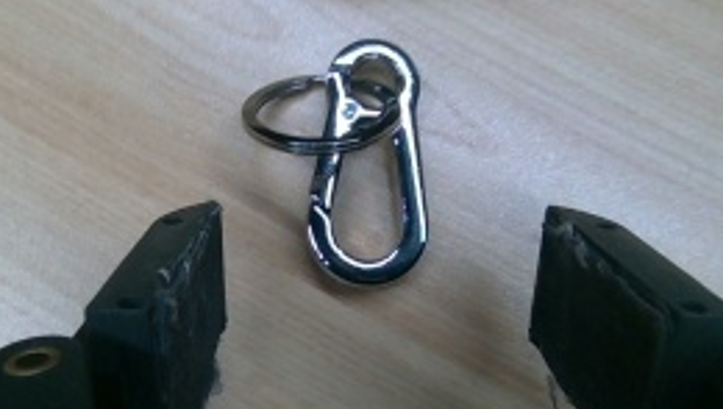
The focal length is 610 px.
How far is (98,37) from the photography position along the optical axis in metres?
0.126

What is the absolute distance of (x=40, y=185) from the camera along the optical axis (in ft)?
0.387

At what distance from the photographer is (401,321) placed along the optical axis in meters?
0.116

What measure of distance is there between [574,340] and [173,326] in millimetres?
55

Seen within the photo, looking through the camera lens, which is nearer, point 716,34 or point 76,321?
point 76,321

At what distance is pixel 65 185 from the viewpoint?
0.118 meters

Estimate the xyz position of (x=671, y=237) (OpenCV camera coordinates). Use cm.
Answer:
(6.1, 0.7, 12.3)

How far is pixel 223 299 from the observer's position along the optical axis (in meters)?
0.110

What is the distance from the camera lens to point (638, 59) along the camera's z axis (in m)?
0.131

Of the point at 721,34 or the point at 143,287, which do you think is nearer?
the point at 143,287

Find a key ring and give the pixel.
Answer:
(365,165)

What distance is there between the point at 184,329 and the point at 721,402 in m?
0.063

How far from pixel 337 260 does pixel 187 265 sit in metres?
0.040

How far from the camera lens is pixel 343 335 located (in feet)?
0.375

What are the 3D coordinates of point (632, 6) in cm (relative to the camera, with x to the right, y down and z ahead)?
(5.8, -4.2, 13.4)

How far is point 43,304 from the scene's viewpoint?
11.2cm

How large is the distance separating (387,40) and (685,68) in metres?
0.063

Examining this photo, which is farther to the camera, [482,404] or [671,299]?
[482,404]
